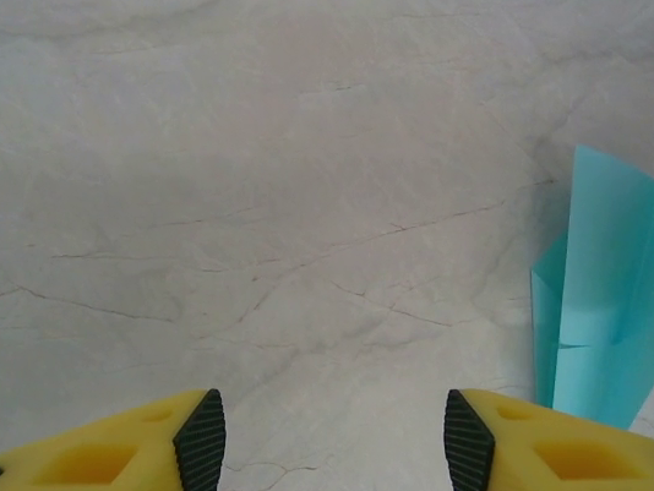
Operator: Guess how far the paper plane at [612, 293] is from the lens. [mm]
Robot: Around 245 millimetres.
Operator: What's the depth to the point at [34, 288], in mm?
Robot: Around 191 millimetres.
Operator: Roughly how much farther back than the point at [179, 438] is the point at [528, 17], in mm?
Robot: Around 222 millimetres.
Operator: How far off is the paper plane at [612, 293] from the point at [323, 196], in mm?
Robot: Around 157 millimetres.
Operator: does the point at [121, 85] sit further than 100 millimetres away from the lens
Robot: Yes.
Operator: camera to the point at [294, 243] distance pls
[mm]
Robot: Around 221 millimetres.
Operator: What's the z-distance of the point at [126, 232] from the camera, in mm?
Robot: Around 205 millimetres.
Operator: Please tell me the depth of the point at [323, 196] as seen from the camera. [mm]
Robot: Around 230 millimetres.
